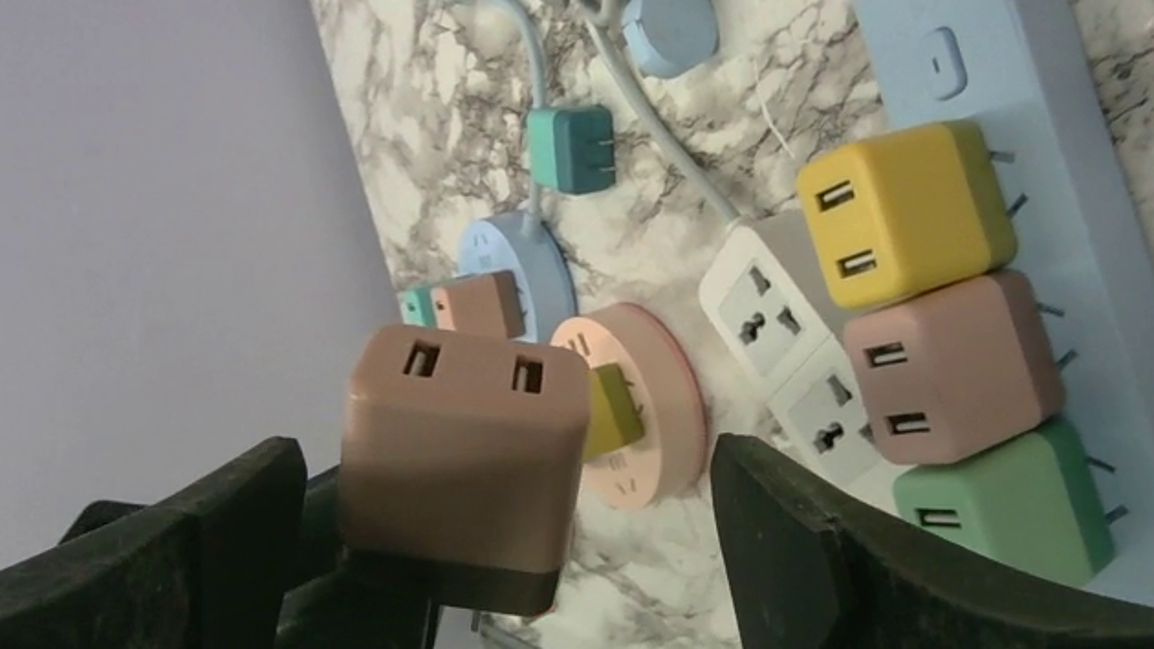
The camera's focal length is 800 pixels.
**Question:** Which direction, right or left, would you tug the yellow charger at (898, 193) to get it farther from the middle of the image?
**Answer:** right

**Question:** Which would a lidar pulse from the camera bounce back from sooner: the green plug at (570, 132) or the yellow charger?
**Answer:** the yellow charger

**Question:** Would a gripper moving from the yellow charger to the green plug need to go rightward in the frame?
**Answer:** no

